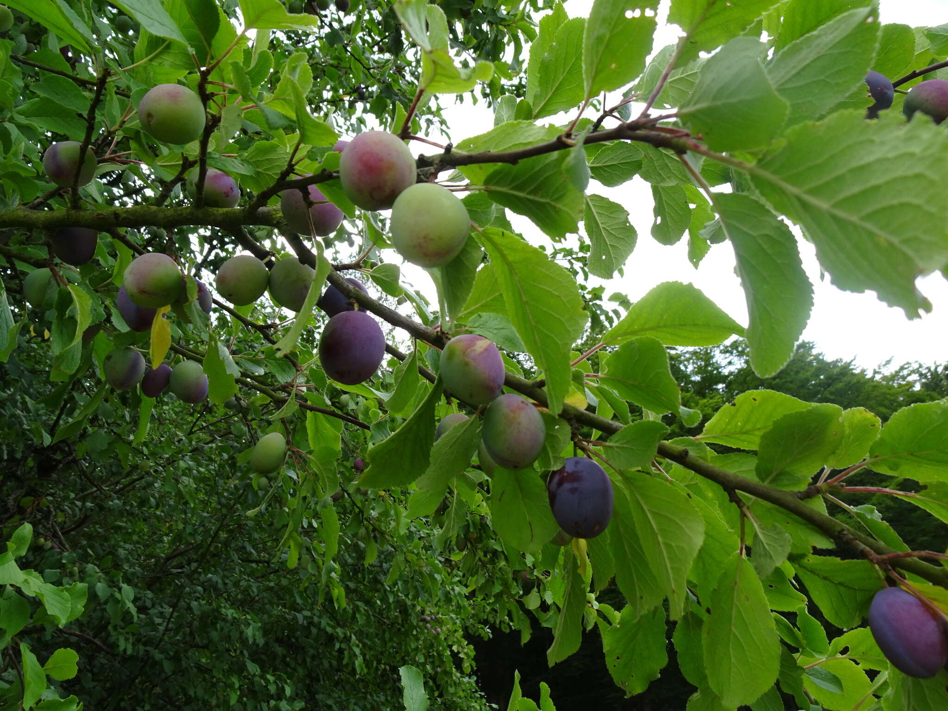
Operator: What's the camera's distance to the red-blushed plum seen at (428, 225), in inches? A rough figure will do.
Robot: 11 inches
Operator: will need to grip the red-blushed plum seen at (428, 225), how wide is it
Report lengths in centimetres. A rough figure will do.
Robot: 3 centimetres
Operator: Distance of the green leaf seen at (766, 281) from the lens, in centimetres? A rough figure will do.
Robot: 29 centimetres
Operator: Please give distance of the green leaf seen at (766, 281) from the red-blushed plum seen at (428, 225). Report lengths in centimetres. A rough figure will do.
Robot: 13 centimetres
